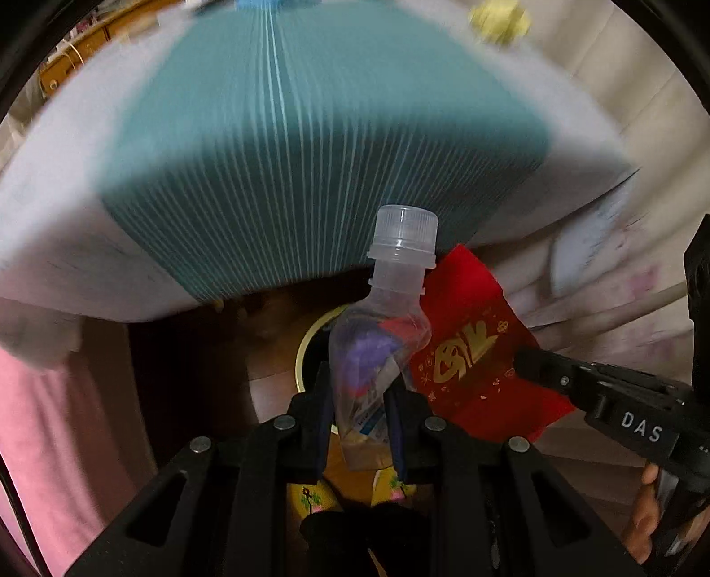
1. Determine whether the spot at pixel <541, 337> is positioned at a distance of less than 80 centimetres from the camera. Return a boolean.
True
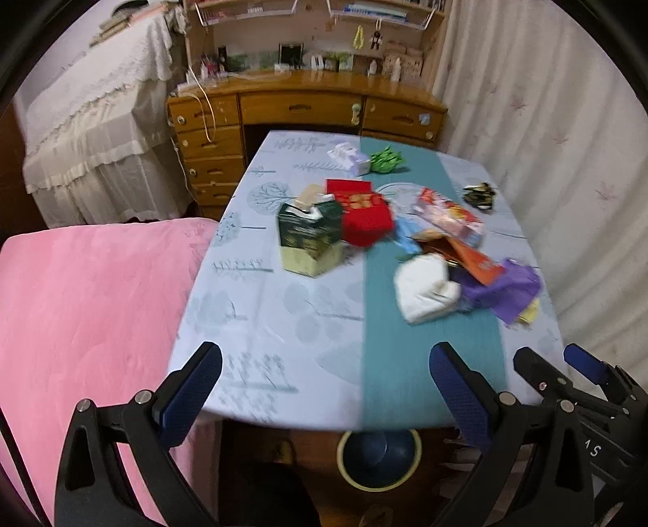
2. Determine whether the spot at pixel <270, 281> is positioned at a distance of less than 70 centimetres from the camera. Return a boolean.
True
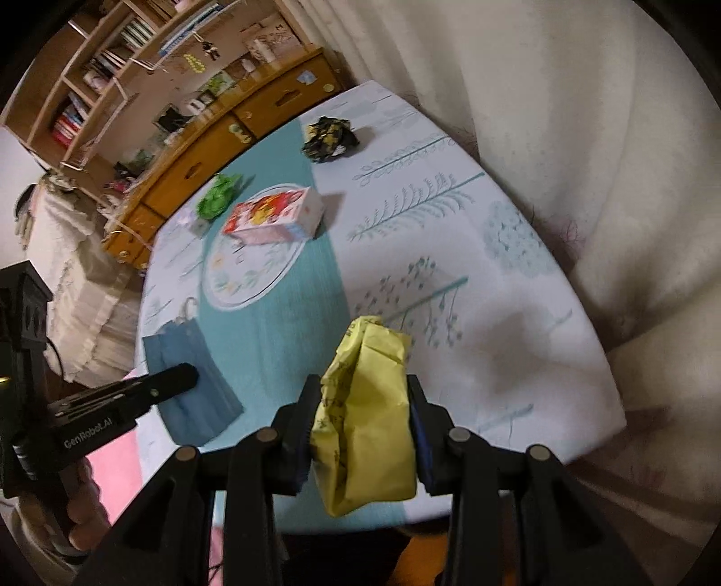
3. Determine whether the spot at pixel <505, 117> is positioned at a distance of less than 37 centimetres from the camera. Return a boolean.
True
